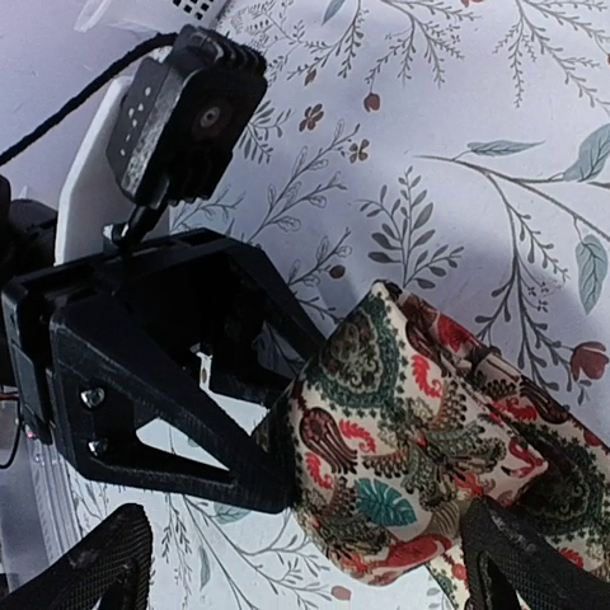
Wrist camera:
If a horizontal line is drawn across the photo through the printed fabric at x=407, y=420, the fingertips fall below it.
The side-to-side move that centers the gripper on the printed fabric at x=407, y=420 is 23 millimeters right.
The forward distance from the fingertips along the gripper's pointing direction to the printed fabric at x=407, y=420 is 13 millimeters.
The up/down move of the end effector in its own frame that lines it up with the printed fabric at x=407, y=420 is 22 millimeters up.
